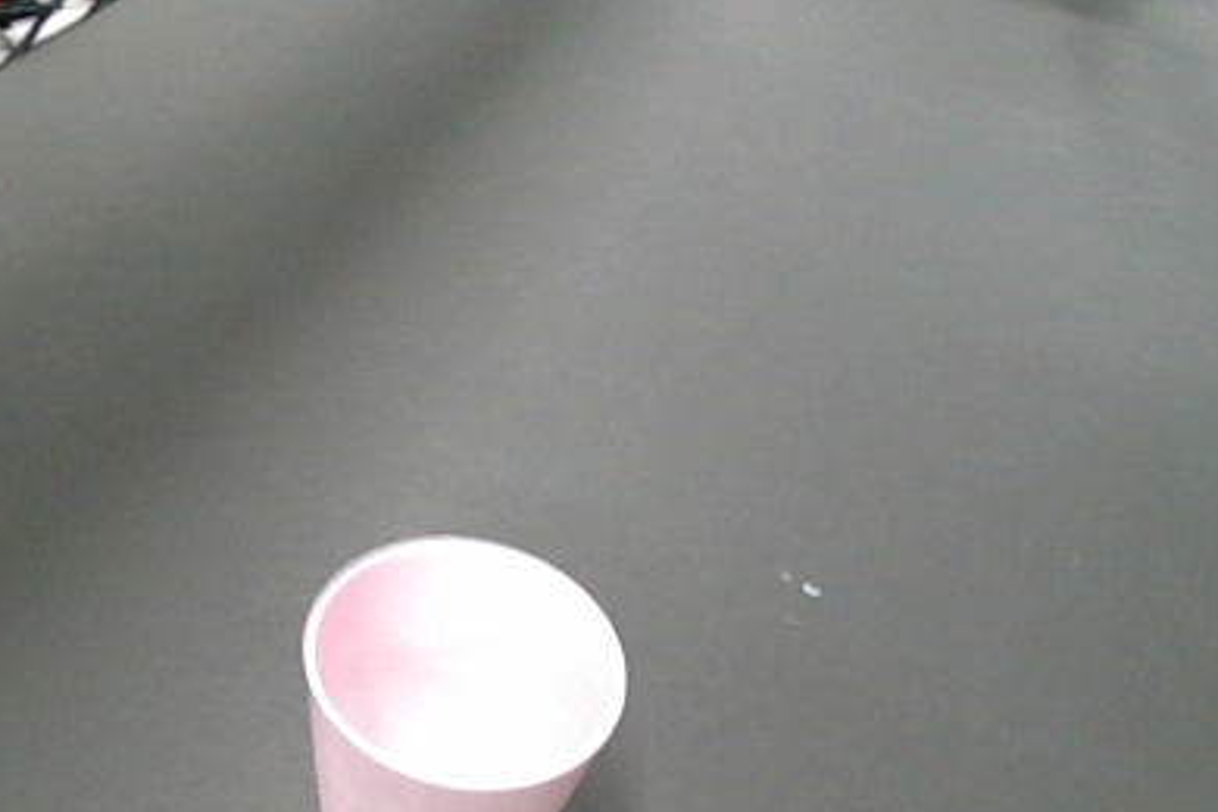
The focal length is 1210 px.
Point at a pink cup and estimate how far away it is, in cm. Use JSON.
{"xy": [463, 666], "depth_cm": 32.5}
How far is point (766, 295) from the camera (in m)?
0.588
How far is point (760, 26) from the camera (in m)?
0.837
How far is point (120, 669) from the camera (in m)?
0.361
